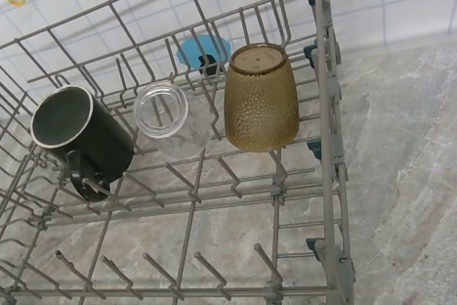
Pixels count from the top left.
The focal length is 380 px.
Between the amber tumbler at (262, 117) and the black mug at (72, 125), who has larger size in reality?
Measured along its longest side, the larger of the amber tumbler at (262, 117) and the black mug at (72, 125) is the black mug.
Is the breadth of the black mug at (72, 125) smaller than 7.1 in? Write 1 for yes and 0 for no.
1
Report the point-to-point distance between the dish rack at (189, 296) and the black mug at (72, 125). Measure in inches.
The black mug at (72, 125) lies at a distance from the dish rack at (189, 296) of about 8 in.
